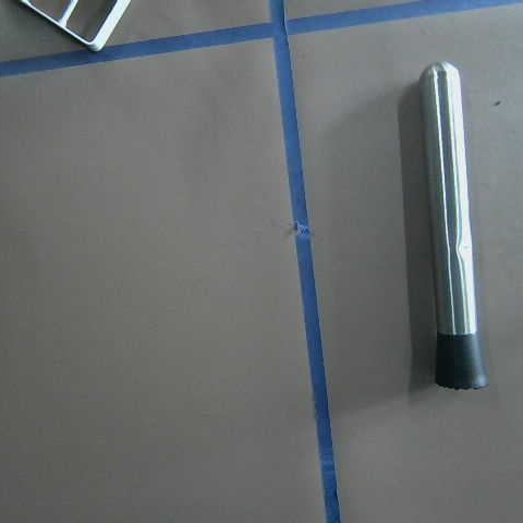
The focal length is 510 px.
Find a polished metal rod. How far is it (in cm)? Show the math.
Pixel: (459, 351)
Endpoints: (433, 64), (462, 388)
Span in pixels = √((462 - 433)² + (388 - 64)²) = 325 px
Real span ≈ 20.8 cm
Distance from the camera = focal length × real span / span in pixels = 510 × 20.8 / 325 = 32.6 cm
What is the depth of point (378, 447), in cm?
35.6
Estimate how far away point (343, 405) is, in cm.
35.5
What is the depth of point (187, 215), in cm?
34.9
